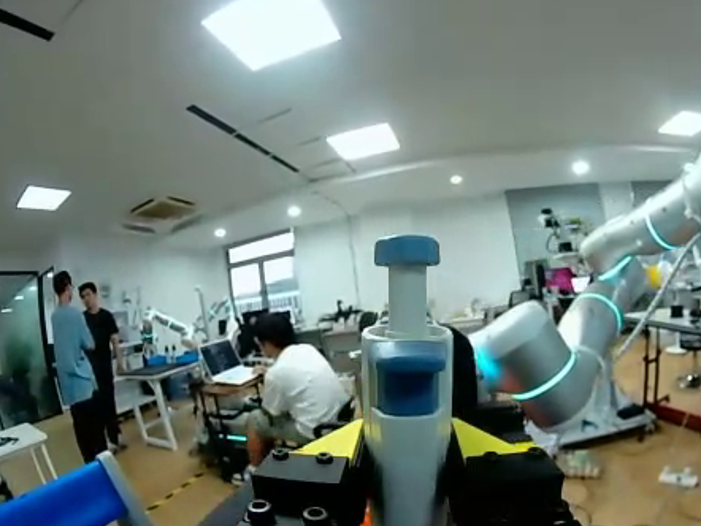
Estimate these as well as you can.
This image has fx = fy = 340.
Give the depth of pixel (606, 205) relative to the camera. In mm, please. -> 4460mm
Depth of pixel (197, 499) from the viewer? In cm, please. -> 166.6cm
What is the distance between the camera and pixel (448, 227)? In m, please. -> 5.231m
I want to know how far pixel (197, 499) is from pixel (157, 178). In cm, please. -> 288.6cm
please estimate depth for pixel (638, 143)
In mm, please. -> 2942mm
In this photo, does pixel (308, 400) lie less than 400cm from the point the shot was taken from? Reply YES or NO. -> YES
